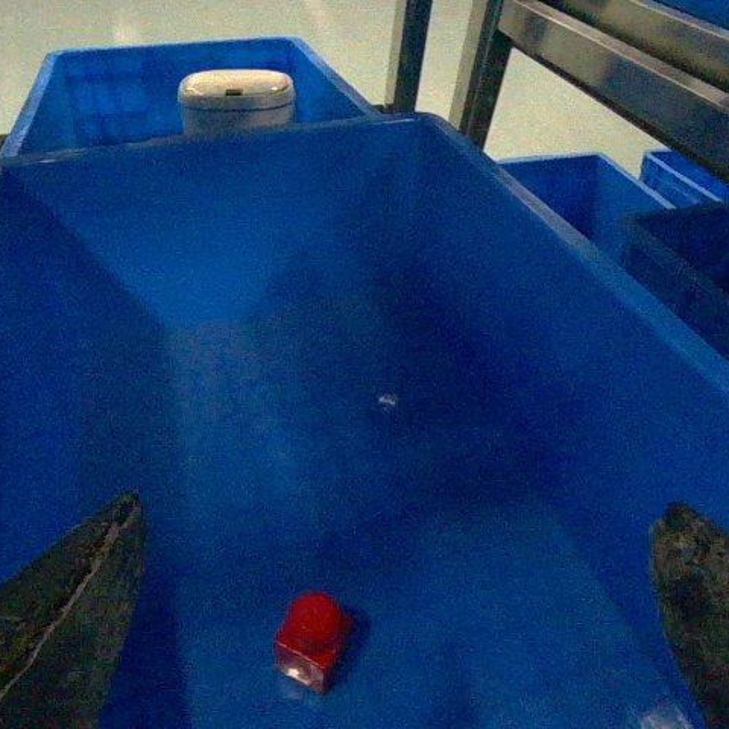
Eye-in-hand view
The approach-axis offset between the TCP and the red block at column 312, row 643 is 0.115 meters.
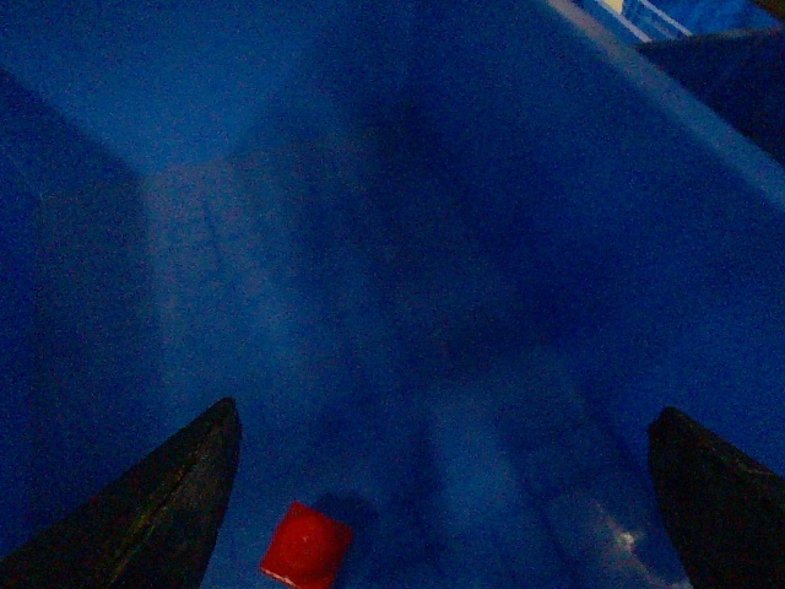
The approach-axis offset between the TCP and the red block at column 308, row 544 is 0.047 meters.
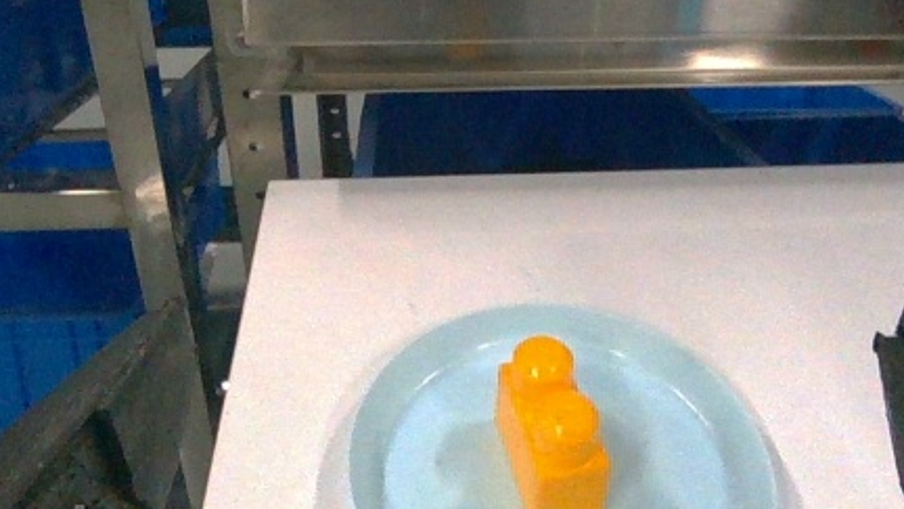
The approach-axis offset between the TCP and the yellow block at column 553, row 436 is 0.150 meters.
